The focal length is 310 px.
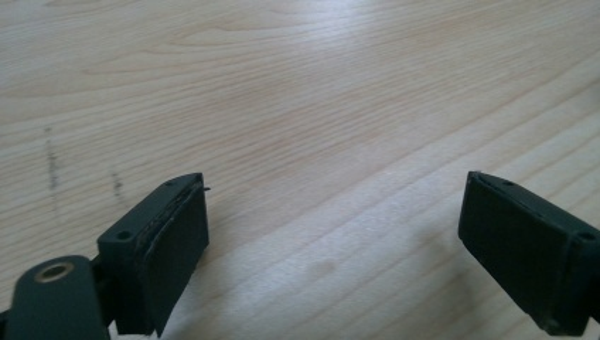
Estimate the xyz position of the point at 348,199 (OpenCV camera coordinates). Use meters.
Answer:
(0.018, 0.011, 0.109)

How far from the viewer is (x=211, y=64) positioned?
138 mm

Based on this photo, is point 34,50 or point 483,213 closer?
point 483,213

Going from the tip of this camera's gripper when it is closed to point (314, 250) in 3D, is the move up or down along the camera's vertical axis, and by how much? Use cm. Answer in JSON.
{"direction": "down", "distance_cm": 2.0}

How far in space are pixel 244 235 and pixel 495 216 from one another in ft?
0.240

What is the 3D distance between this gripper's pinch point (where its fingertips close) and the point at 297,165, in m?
0.014

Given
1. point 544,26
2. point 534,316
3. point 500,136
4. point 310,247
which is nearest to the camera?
point 534,316

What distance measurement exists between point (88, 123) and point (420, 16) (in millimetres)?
163

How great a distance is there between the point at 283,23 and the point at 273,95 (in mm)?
46

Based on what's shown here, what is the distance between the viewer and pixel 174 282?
71mm

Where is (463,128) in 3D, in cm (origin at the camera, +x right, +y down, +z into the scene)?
(6.8, -1.7, 12.5)

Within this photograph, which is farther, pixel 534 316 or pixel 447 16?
pixel 447 16

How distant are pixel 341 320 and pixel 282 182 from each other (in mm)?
49

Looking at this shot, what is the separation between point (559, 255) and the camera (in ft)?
0.198

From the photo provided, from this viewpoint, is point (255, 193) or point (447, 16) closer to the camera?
point (255, 193)

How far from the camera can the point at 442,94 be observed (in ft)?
0.436

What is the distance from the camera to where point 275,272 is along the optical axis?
0.097 meters

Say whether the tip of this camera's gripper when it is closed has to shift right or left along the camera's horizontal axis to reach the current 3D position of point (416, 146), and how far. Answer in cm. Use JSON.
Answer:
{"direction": "right", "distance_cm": 3.6}

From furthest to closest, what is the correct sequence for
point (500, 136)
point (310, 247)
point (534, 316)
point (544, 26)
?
point (544, 26), point (500, 136), point (310, 247), point (534, 316)

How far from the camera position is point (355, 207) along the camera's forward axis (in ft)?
0.353

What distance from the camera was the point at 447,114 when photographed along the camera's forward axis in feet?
0.420

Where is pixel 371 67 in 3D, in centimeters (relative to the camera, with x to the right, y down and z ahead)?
(3.3, -4.6, 13.9)

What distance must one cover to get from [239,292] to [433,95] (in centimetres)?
11.1

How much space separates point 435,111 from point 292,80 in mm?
62

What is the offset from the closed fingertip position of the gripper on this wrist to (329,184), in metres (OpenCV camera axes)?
(0.000, -0.001, -0.001)

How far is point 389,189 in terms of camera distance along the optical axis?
111mm

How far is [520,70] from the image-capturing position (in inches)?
5.55
